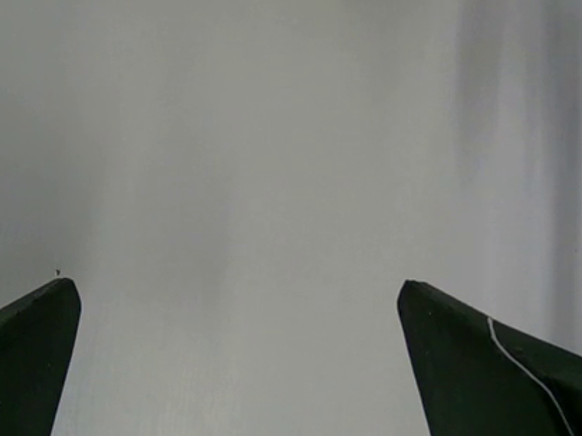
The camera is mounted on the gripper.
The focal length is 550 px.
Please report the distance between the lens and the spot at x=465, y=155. ~46.3cm
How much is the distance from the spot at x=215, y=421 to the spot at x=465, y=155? ~30.2cm
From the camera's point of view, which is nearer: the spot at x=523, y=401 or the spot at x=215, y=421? The spot at x=523, y=401
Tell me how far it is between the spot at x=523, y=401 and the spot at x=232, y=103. ~23.6cm
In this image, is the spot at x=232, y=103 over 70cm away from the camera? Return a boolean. False
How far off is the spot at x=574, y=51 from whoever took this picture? ~64.5cm
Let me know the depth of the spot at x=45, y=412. ~12.3cm
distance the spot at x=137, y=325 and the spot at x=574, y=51 ~60.4cm
